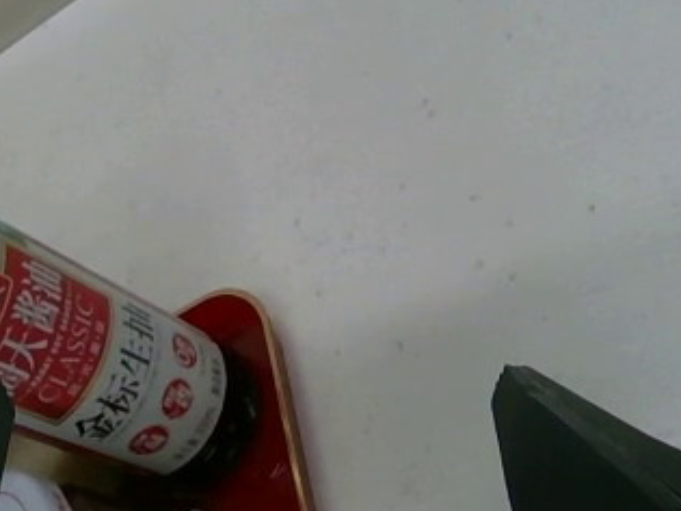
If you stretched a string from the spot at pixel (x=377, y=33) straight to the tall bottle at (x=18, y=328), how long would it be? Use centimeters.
23.8
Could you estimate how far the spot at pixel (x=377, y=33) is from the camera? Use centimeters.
41.5
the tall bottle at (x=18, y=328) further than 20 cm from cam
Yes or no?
Yes.
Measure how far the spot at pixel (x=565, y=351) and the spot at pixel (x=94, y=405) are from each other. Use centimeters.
16.2
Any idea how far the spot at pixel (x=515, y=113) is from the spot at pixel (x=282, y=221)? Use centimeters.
11.4
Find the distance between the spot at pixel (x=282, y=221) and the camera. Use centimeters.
39.4
